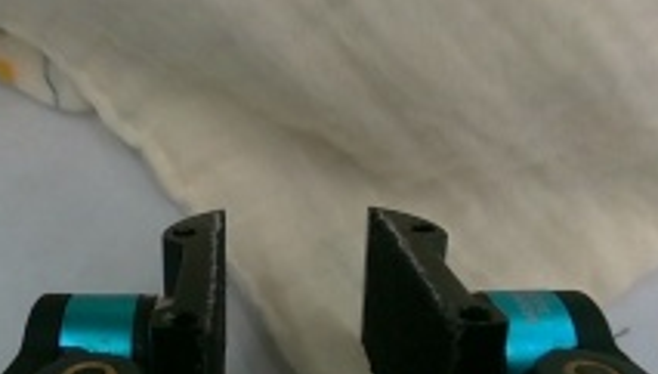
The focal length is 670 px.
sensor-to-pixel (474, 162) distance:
0.111 meters
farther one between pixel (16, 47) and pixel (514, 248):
pixel (16, 47)
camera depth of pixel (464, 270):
0.108 meters
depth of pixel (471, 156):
0.110 meters
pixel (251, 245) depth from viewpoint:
0.106 meters
